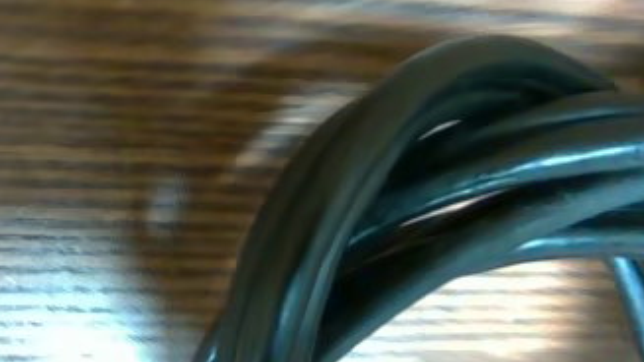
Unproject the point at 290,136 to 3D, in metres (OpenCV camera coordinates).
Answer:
(-0.005, -0.006, 0.087)

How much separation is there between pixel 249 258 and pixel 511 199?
3.3 cm

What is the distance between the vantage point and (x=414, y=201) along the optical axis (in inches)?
3.19

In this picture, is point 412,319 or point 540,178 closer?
point 540,178

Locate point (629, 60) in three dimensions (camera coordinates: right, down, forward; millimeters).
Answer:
(40, -16, 92)

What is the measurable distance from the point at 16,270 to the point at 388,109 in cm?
5.6

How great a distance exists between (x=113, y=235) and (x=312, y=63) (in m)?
0.036

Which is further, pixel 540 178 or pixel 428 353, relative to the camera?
pixel 428 353

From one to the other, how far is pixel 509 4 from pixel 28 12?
5.8cm

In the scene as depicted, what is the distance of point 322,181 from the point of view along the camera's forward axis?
76 millimetres

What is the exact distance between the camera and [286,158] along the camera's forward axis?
88mm

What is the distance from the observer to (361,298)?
0.083 metres

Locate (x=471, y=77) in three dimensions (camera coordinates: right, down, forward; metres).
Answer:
(0.017, -0.012, 0.080)

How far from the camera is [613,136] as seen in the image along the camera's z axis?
0.082 meters

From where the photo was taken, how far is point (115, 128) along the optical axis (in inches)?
3.17

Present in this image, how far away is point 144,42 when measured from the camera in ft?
0.252

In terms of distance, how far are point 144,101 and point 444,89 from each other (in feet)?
0.120

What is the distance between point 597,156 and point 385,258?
0.028 meters

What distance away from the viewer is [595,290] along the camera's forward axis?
0.112 meters

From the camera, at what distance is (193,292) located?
3.73 inches
